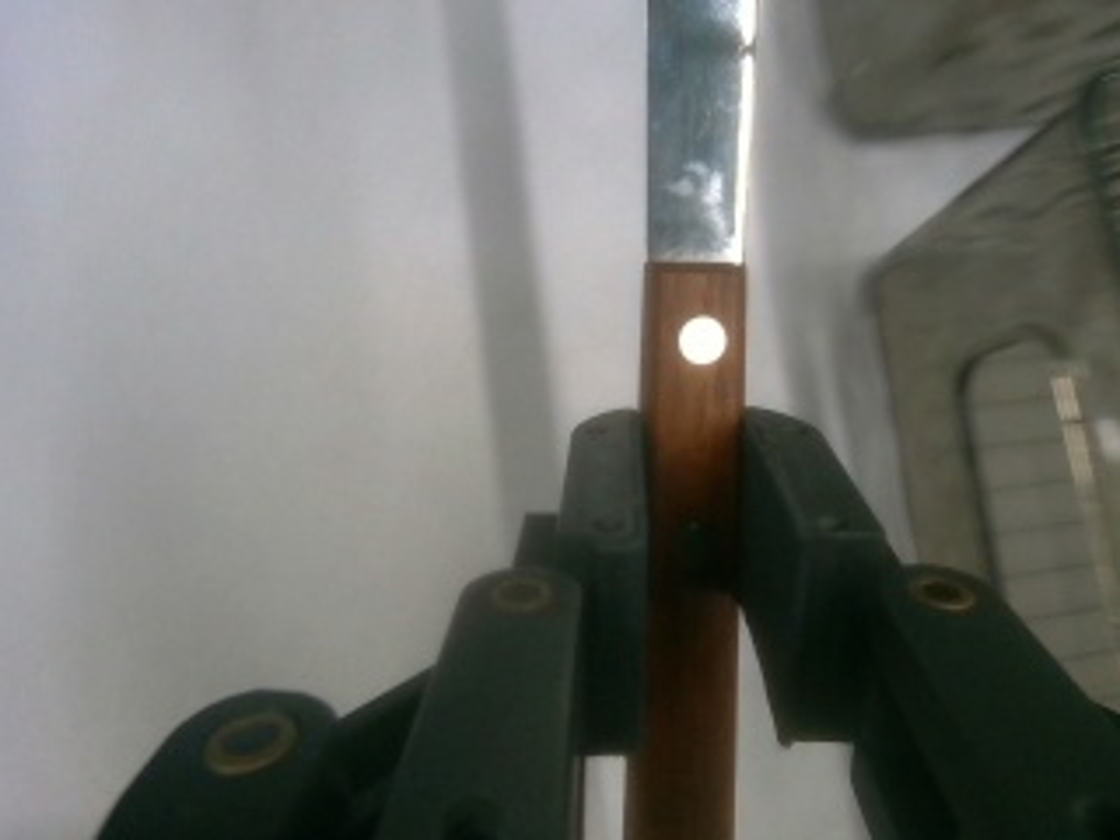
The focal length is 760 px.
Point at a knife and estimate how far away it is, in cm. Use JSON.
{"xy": [712, 190], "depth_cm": 8.3}
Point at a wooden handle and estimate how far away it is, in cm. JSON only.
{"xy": [680, 768], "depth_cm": 8.8}
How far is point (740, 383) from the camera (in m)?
0.088
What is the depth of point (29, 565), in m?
0.153
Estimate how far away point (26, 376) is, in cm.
15.7
